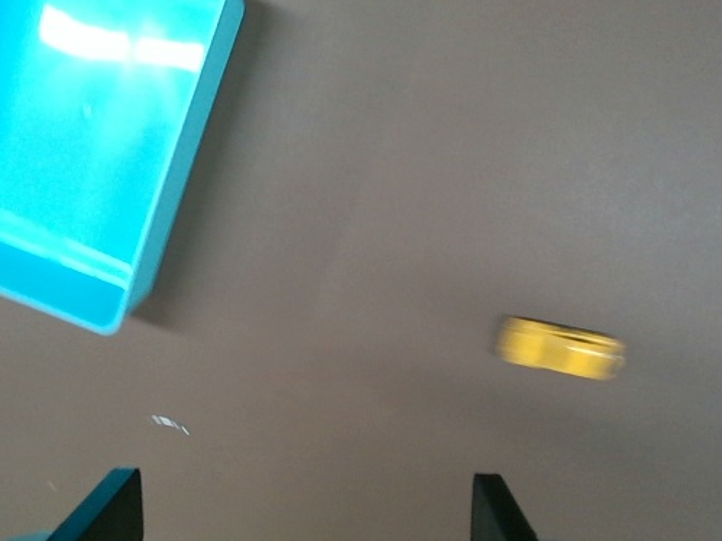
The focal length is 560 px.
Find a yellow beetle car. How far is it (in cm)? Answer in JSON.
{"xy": [530, 343], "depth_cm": 57.3}
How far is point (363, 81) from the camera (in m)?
0.527
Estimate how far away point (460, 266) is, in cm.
56.6
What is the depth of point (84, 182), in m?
0.553
